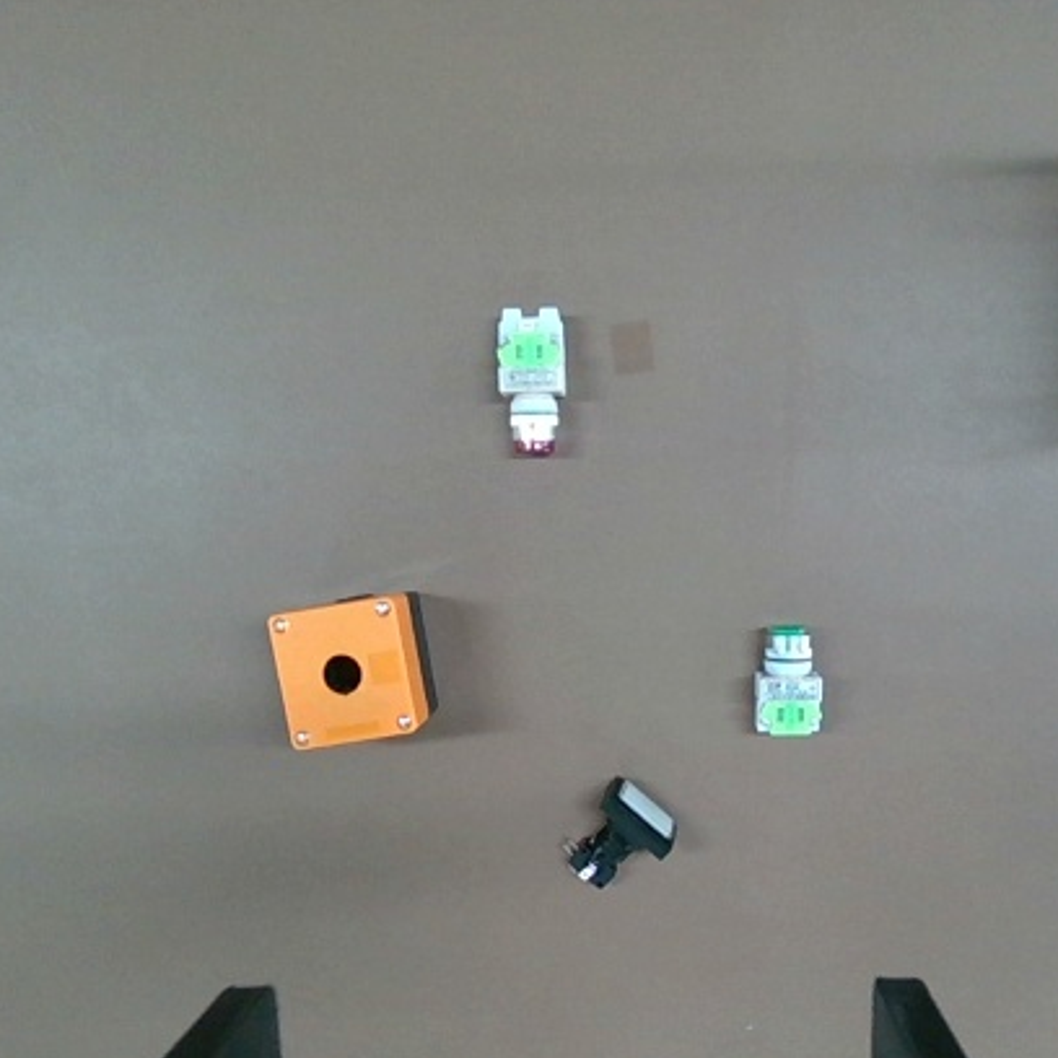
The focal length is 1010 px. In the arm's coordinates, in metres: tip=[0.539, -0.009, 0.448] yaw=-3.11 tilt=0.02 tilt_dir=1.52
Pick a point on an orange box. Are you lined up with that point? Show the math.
Orange box: pixel (353, 665)
Going straight down, the gripper lands at: (631, 644)
Gap right in the image ≈ -0.155 m
Gap up in the image ≈ -0.001 m
Image right, in the arm's axes = (cos(yaw), sin(yaw)) = (cos(-3.11), sin(-3.11)) = (-1.000, -0.032)
Image up, in the arm's axes = (-sin(yaw), cos(yaw)) = (0.032, -1.000)
Move = gap right × image right + gap up × image up = -0.155 × (-1.000, -0.032) + (-0.001) × (0.032, -1.000) = (0.155, 0.006) m
Goal = tip + move = (0.539, -0.009) + (0.155, 0.006) = (0.694, -0.003) m
Distance to move = √(0.155² + 0.006²) = 0.155 m
Lined up (within 0.02 m)? 0.155 ≥ 0.02, so no
